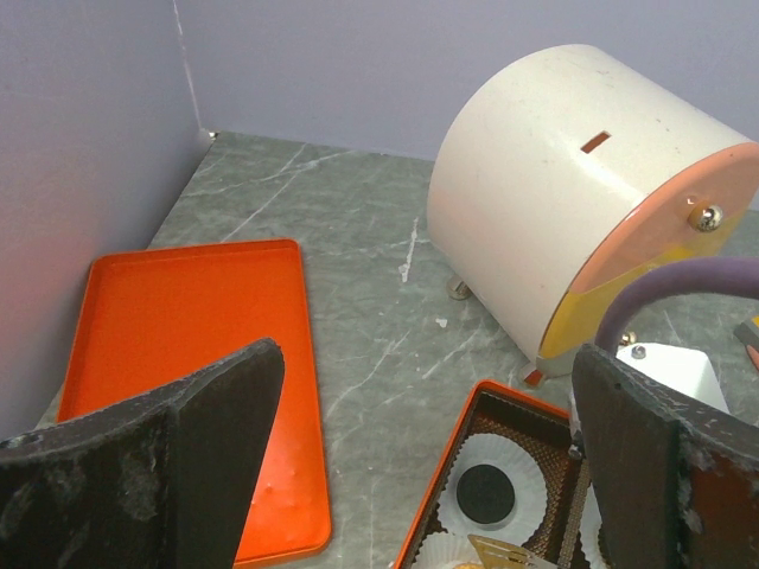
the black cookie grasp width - 4.6 cm.
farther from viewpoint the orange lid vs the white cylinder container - The orange lid.
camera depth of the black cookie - 41.3 cm.
